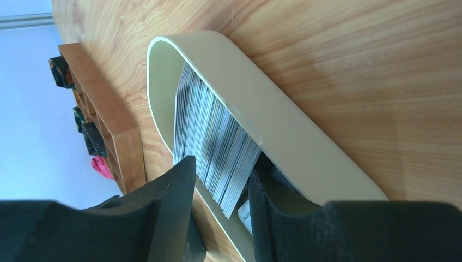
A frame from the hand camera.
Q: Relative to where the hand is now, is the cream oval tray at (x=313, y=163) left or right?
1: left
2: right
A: 2
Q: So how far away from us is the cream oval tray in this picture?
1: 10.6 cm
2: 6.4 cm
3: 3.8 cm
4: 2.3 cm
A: 1
